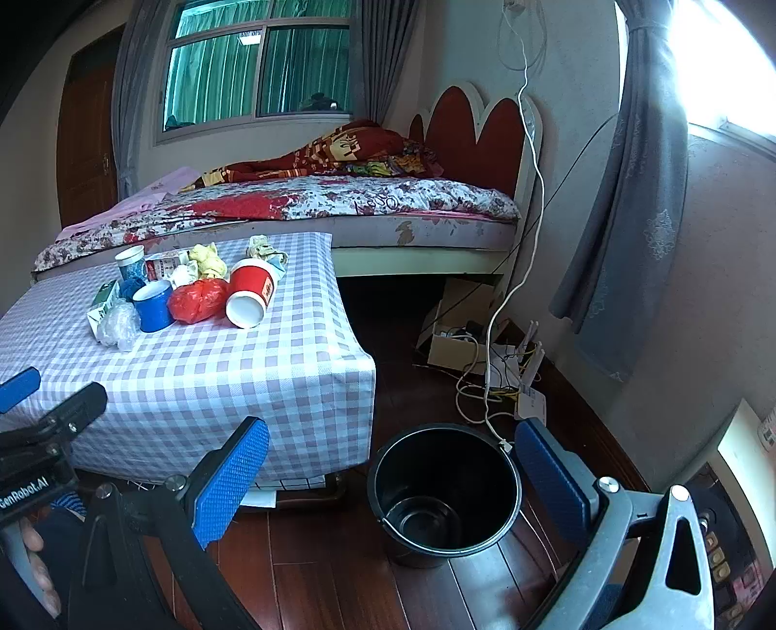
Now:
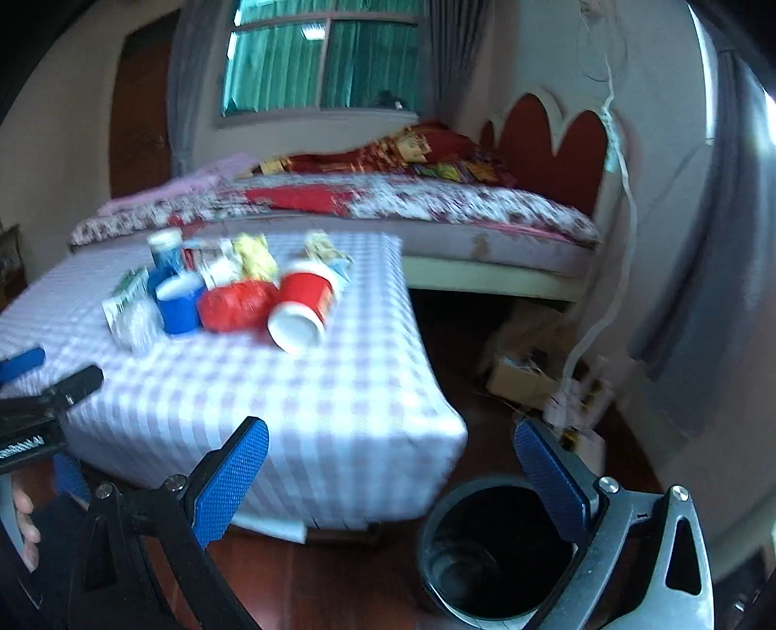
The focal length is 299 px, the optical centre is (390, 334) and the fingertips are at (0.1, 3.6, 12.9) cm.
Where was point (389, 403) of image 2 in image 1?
[318, 353]
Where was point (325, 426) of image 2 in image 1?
[272, 374]
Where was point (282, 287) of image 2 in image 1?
[232, 280]
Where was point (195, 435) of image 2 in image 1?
[178, 402]
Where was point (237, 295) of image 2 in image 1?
[198, 290]
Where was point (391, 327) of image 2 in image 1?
[319, 302]
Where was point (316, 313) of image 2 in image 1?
[261, 296]
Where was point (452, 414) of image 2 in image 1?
[367, 357]
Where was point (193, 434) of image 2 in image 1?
[176, 401]
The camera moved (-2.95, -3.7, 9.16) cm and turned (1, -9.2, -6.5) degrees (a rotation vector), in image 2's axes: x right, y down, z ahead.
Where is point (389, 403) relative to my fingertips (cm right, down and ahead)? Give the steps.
In image 1: (318, 353)
Lens distortion: small
With the camera's turn undone = (318, 353) rotated by (-1, 9.2, 6.5) degrees = (365, 352)
Disparity in y = 352 − 403 = -51 px
Pixels from centre = 352 − 334 = 18 px
Depth = (focal length × move down − pixels from centre × move ahead) / disparity = (299 × (-3.7) − 18 × 9.16) / (-51) = (-1106.3 − 164.88) / (-51) = -1271.18 / (-51) = 24.9 cm
Right of the camera = (x − centre x) × depth / focal length = (389 − 390) × 24.9 / 299 = -0.1 cm
Down from the camera = (y − centre y) × depth / focal length = (403 − 334) × 24.9 / 299 = 5.7 cm
Offset = (right, down, depth) − fingertips = (-0.1, 5.7, 24.9) − (0.1, 3.6, 12.9) = (-0.2, 2.1, 12.0) cm
Between the fingers? no
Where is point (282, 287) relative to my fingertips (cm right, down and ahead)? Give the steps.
In image 1: (232, 280)
Lens distortion: too large to triangulate
Estimated depth ≈ 28.9 cm
Right of the camera ≈ -11.1 cm
Down from the camera ≈ -4.8 cm
Offset = (right, down, depth) − fingertips = (-11.1, -4.8, 28.9) − (0.1, 3.6, 12.9) = (-11.2, -8.4, 16.0) cm
Between the fingers? no
